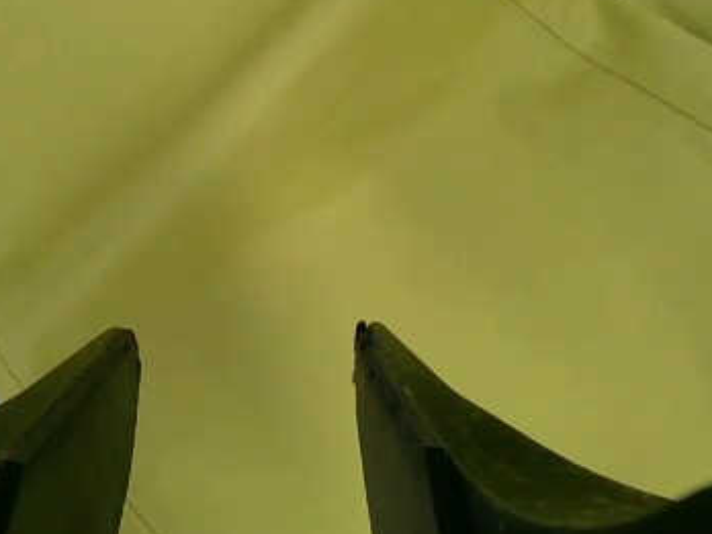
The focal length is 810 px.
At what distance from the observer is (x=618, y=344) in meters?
0.254

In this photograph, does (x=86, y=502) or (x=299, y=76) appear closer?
(x=86, y=502)

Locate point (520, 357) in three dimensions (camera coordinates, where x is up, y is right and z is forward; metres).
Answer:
(-0.028, 0.050, 0.258)

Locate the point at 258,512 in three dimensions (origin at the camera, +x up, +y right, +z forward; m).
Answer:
(-0.083, -0.033, 0.275)

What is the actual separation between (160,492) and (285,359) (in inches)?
2.60

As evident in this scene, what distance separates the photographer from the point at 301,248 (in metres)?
0.264

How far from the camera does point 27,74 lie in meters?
0.270

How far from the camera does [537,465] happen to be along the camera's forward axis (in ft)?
0.282

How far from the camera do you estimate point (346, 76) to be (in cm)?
25.4

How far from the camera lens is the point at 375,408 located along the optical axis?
0.121 metres

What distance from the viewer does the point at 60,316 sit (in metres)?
0.277

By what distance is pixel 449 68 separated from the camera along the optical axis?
0.251m

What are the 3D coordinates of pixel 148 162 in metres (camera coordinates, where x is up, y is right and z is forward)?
(0.035, -0.070, 0.267)

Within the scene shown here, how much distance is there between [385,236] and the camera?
0.260 metres

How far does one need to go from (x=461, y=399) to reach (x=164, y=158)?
183mm

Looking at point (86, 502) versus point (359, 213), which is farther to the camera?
point (359, 213)

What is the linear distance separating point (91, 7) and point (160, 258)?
0.089 m

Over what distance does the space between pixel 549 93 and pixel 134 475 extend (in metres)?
0.187

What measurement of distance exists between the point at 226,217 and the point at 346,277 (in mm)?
44
